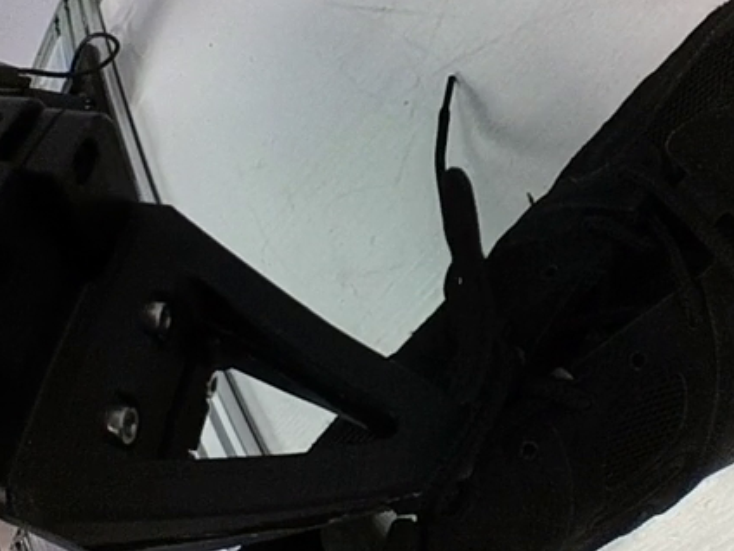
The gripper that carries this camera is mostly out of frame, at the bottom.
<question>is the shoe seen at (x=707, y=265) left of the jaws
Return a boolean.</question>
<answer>False</answer>
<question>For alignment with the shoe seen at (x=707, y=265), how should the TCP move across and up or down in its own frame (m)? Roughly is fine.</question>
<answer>0.06 meters to the right, then 0.03 meters up</answer>
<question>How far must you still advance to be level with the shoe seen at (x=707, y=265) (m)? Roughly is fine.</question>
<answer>0.04 meters</answer>
